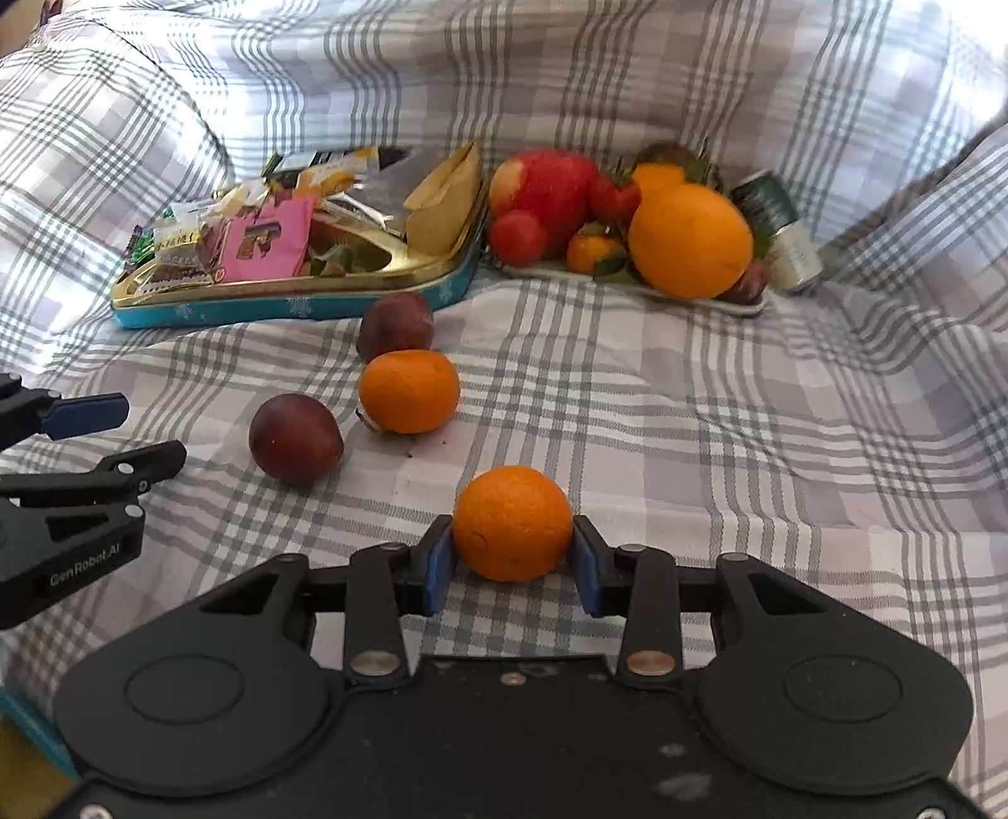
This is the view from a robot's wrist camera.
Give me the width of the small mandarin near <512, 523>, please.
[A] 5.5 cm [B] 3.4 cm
B
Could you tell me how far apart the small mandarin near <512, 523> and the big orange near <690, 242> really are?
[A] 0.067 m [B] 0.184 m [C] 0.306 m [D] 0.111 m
B
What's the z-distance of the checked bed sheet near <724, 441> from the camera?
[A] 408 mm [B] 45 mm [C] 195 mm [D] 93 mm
C
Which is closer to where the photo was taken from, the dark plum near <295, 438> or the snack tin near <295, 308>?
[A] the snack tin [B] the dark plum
B
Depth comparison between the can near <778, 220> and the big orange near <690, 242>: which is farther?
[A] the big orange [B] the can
B
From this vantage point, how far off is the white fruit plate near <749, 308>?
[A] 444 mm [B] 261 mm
B
